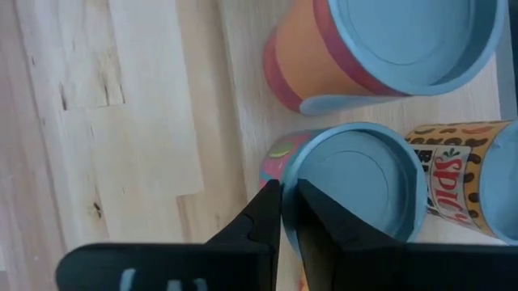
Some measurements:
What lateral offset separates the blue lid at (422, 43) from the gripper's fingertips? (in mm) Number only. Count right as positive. +44
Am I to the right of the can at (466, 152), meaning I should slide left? No.
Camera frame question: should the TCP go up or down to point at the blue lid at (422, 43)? up
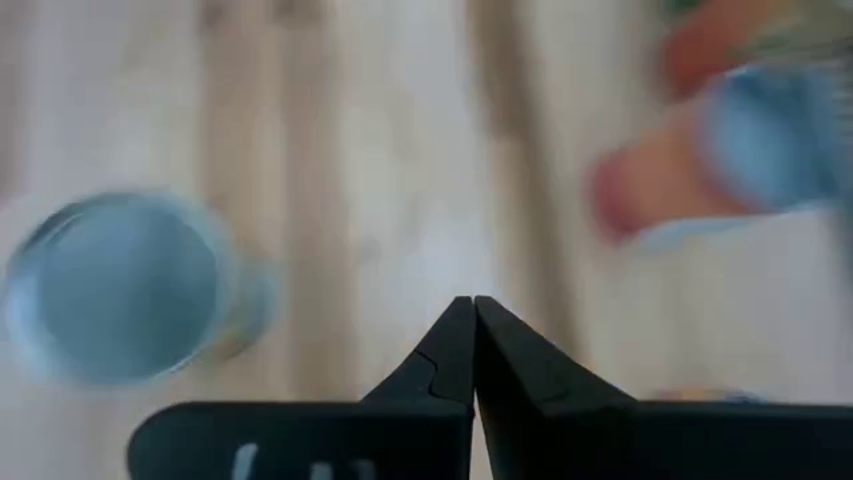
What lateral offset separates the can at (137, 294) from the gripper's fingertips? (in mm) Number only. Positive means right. -109
